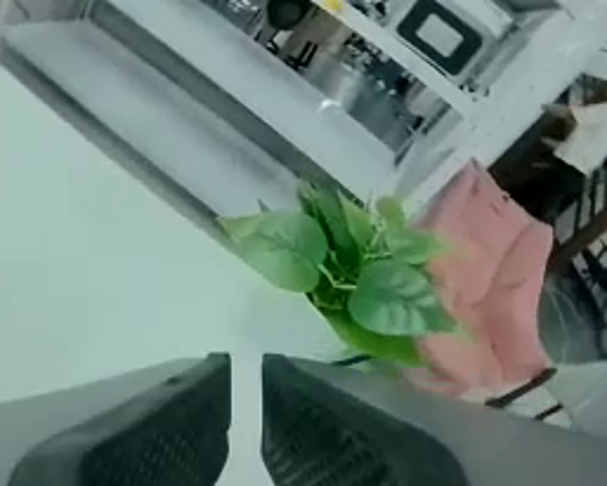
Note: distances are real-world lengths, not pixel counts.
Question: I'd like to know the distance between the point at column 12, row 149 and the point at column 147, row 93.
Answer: Close to 152.6 centimeters.

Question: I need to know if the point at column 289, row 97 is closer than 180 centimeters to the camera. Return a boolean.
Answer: True

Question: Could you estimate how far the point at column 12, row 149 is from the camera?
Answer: It's 28.9 centimeters away.

